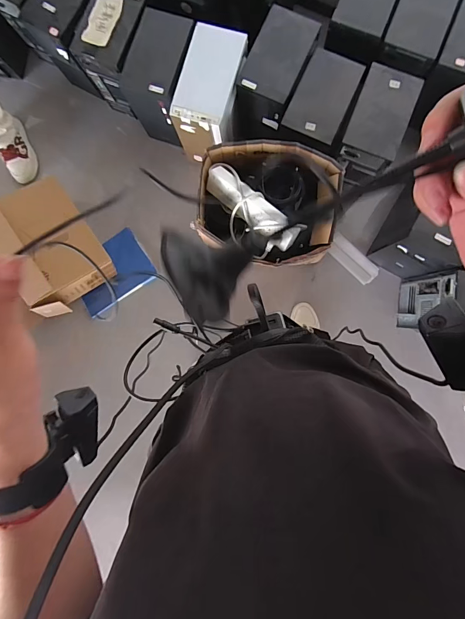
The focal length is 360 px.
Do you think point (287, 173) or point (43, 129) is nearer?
point (287, 173)

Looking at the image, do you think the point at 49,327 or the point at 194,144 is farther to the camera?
the point at 49,327

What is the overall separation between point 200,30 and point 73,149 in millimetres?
1043

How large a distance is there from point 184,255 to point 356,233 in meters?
1.305

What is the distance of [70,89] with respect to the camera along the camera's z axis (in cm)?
165.4

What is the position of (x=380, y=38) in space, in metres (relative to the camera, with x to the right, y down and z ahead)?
(0.472, -0.865, 1.087)

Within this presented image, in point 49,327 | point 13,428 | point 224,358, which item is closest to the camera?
point 13,428

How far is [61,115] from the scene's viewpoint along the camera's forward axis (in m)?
1.726

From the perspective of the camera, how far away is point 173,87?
111.7cm

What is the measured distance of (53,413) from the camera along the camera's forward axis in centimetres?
34.0

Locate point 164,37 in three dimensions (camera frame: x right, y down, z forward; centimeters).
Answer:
(-22.1, -89.3, 113.2)

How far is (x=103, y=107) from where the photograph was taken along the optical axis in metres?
1.738

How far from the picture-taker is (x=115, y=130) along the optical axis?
181.5 cm

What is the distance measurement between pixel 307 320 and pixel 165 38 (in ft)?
3.563

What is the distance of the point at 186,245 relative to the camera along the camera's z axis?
231 millimetres

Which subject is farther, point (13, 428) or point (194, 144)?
point (194, 144)

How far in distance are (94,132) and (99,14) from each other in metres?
0.738

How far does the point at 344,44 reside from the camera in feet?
3.685

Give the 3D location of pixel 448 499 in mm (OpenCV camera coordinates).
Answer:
(139, 121, 238)

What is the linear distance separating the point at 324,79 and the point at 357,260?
65.4 cm

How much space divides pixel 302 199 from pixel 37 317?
1.032 metres

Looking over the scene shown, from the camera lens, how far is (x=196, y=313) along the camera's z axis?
22.1 centimetres

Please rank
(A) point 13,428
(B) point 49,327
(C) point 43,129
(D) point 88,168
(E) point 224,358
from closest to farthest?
(A) point 13,428, (E) point 224,358, (B) point 49,327, (C) point 43,129, (D) point 88,168
